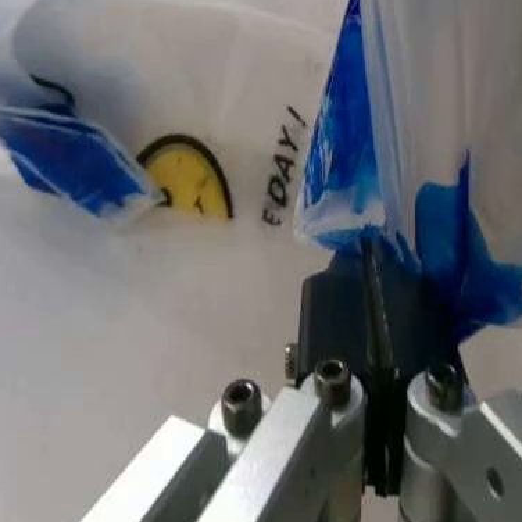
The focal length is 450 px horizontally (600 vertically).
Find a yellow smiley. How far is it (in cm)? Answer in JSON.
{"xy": [183, 168], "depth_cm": 30.9}
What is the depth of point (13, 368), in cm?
26.7
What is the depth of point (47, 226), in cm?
29.7
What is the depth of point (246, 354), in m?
0.321
